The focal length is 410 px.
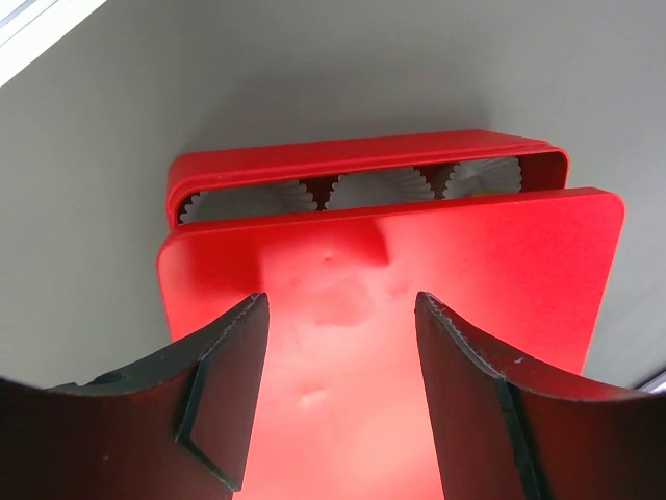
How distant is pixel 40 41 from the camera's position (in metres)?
0.170

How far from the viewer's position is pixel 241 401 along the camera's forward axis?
11.1cm

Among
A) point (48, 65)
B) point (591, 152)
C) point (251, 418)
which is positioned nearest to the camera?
point (251, 418)

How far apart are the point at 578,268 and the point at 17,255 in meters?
0.264

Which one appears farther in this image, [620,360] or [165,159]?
[620,360]

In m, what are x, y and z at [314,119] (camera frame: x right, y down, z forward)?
(-0.013, -0.071, 0.218)

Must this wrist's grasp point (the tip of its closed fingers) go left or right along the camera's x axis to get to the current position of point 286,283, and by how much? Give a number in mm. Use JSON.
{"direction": "left", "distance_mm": 20}

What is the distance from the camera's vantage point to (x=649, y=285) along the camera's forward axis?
0.387 m

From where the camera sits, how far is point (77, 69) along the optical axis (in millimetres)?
175

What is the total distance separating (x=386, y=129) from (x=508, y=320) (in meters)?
0.123

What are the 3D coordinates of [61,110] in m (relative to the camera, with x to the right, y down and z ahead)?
(-0.123, -0.062, 0.178)

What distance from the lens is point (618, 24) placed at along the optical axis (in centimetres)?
26.3

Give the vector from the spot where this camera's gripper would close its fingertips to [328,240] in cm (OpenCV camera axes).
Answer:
(-0.5, -2.3, 0.0)

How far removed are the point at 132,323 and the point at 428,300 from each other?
0.568ft

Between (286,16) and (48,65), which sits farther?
(286,16)

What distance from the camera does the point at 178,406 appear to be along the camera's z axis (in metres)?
0.070

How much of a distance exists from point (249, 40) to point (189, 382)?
0.173 m

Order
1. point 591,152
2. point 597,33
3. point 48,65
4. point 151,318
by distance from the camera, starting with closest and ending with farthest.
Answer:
point 48,65, point 151,318, point 597,33, point 591,152

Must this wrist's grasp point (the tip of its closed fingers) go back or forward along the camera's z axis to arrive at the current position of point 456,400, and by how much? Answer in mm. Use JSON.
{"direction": "back", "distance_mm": 55}

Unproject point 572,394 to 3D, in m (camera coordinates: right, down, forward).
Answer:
(0.035, 0.022, 0.061)

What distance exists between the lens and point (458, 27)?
227mm

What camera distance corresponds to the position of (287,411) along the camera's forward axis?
185 millimetres

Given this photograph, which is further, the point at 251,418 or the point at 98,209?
the point at 98,209

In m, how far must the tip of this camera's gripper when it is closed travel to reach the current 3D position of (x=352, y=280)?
0.014

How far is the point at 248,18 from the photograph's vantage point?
0.190 metres

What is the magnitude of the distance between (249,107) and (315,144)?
3.8 cm

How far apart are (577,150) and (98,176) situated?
1.003 feet
